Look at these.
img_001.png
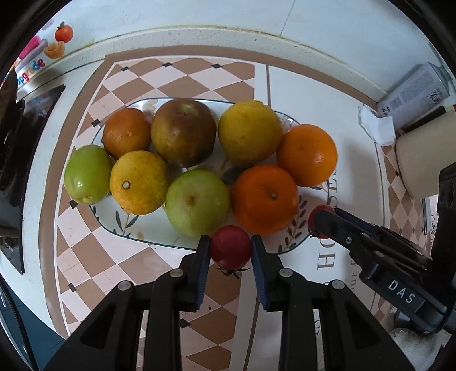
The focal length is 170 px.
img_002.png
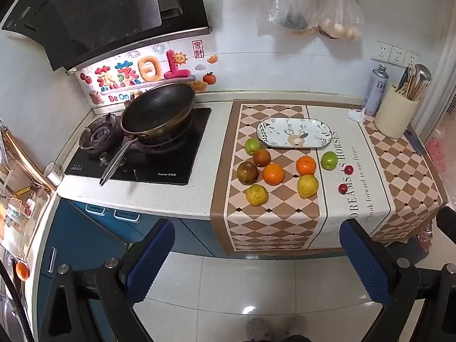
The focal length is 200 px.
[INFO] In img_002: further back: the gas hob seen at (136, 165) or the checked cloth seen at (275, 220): the gas hob
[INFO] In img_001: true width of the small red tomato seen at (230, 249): 3.0 centimetres
